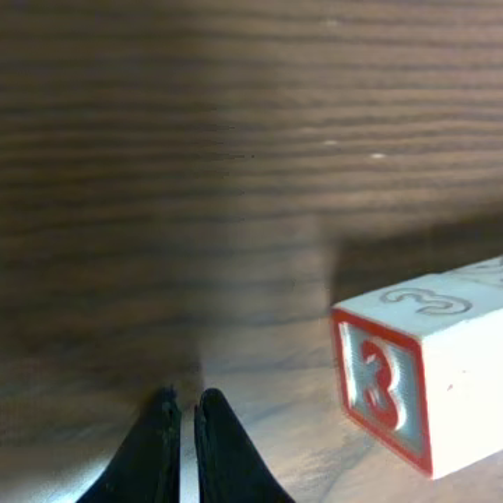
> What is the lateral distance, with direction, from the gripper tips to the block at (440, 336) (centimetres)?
4.7 to the right
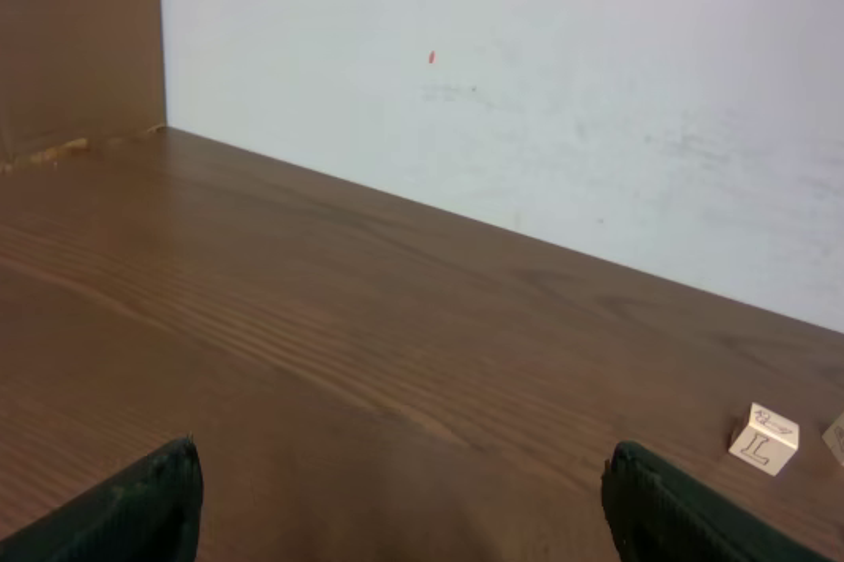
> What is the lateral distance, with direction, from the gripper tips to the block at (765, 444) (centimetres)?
24.2 to the right
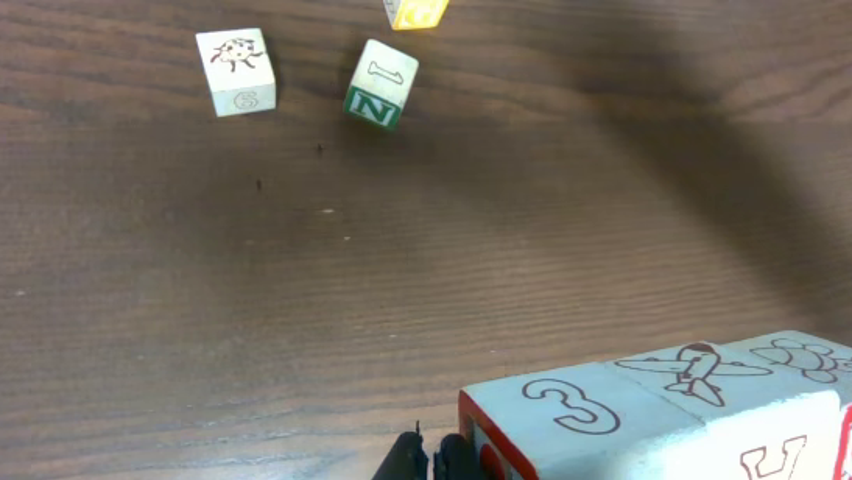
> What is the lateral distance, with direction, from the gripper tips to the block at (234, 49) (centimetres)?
9.6 to the left
